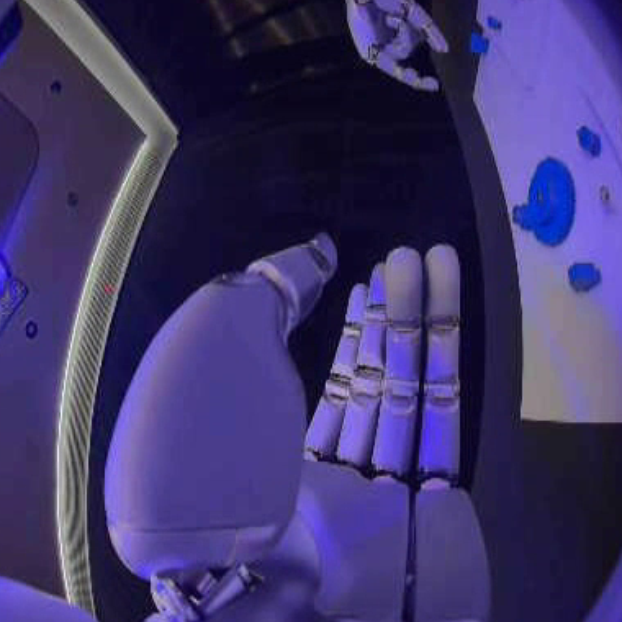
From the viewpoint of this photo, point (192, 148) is 121.7 centimetres away.
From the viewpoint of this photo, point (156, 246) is 99.6 centimetres away.
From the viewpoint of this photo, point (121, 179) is 101.3 centimetres away.
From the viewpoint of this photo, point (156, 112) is 113.7 centimetres away.
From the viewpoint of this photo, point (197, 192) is 100.8 centimetres away.
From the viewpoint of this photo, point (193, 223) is 93.0 centimetres away.
